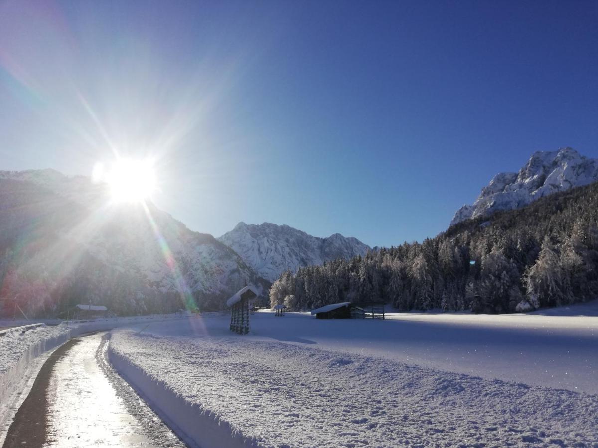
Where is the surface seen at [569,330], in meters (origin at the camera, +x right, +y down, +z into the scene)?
(16.59, 6.55, 20.83)

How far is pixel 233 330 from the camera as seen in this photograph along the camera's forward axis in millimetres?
36312

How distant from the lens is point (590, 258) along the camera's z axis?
51.4m

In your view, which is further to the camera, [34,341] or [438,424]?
[34,341]

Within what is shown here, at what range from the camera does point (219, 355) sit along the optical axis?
17031 millimetres

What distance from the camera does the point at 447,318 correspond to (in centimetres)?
4134

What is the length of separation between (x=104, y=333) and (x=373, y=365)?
4267 centimetres

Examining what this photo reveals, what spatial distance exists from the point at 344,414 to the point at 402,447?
78.1 inches

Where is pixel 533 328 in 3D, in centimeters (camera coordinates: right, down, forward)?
(1619, 721, 2348)

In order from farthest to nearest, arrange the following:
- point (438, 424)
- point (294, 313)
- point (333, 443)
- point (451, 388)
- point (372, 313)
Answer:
point (294, 313)
point (372, 313)
point (451, 388)
point (438, 424)
point (333, 443)

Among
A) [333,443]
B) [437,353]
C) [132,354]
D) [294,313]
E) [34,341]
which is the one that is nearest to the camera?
[333,443]

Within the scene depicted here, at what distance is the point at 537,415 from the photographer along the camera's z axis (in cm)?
689

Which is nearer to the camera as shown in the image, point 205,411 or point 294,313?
point 205,411

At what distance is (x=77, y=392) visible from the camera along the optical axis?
11977 mm

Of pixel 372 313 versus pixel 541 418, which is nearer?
pixel 541 418

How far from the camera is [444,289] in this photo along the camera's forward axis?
6650cm

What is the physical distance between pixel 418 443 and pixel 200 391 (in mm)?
5994

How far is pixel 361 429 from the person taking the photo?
6652 mm

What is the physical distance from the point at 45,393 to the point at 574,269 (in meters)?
62.9

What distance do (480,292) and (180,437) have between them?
195ft

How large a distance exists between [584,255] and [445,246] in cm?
2334

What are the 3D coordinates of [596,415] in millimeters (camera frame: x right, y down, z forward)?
(5706, 3678, 6527)

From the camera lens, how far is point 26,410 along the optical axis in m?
9.84
